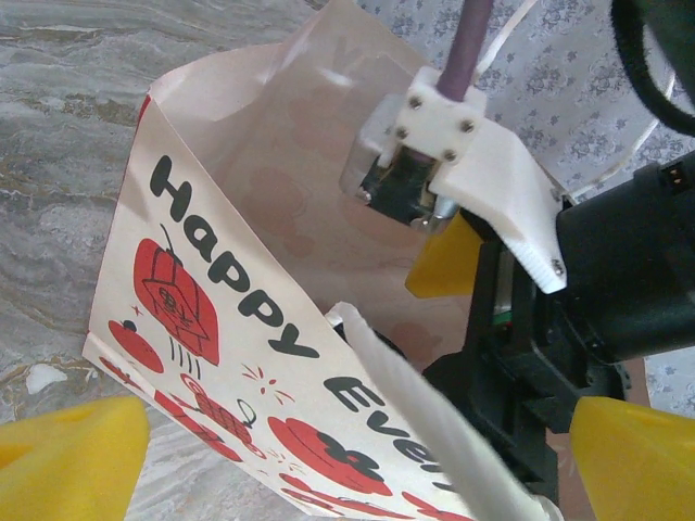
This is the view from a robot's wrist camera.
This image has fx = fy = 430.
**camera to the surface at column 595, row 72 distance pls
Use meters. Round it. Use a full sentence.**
From where the picture was taken, the surface at column 595, row 72 is about 0.57 meters away.

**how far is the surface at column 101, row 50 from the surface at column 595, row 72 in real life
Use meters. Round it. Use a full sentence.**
Measured in 3D, the distance from the surface at column 595, row 72 to the surface at column 101, row 50 is 0.60 meters.

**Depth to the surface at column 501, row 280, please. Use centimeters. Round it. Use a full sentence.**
The surface at column 501, row 280 lies at roughly 15 centimeters from the camera.

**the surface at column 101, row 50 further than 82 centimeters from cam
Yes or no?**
no

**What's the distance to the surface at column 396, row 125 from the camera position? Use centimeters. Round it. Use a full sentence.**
Along the camera's viewing axis, the surface at column 396, row 125 is 12 centimeters out.

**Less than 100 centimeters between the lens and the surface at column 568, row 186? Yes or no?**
yes

